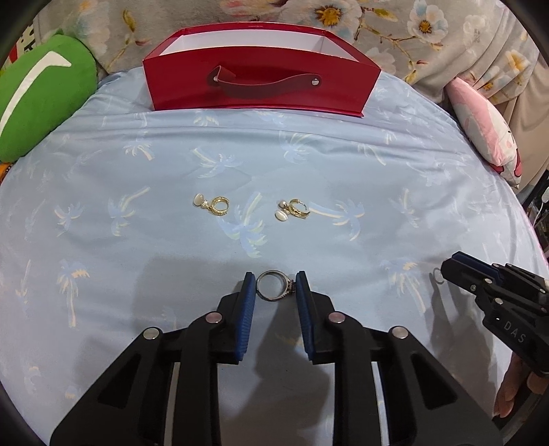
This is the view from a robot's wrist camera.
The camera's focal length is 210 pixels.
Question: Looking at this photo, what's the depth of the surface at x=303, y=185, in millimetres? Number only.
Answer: 181

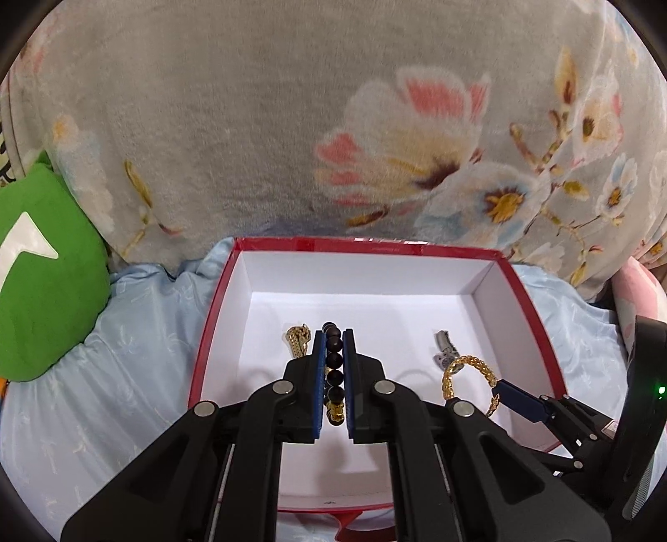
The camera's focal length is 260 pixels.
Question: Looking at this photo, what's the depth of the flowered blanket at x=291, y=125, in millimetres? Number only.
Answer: 214

